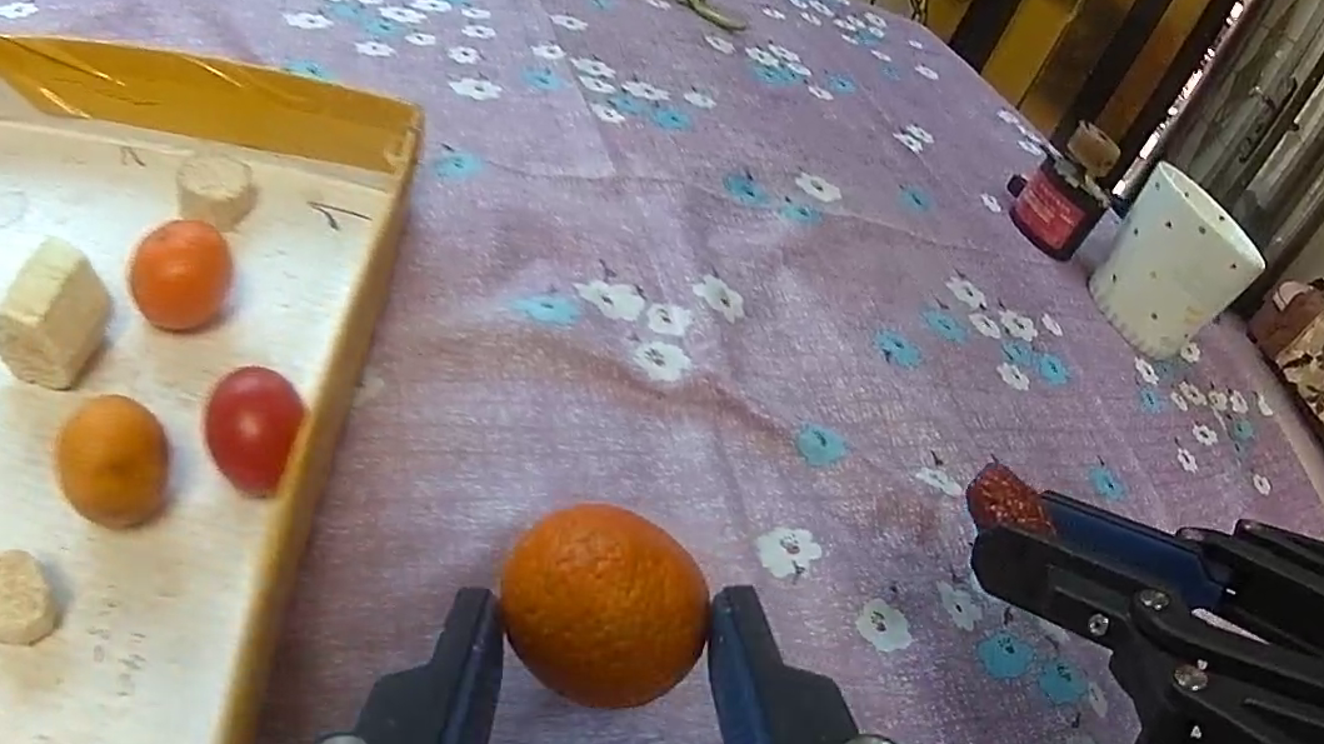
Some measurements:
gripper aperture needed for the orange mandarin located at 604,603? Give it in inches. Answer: 1.3 in
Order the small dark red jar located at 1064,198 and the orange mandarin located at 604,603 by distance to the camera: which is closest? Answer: the orange mandarin
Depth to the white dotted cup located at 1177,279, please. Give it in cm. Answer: 37.7 cm
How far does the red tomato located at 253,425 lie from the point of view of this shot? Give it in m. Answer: 0.177 m
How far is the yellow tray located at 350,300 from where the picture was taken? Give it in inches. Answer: 7.6 in
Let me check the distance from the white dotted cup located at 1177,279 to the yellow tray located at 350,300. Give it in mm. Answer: 465 mm
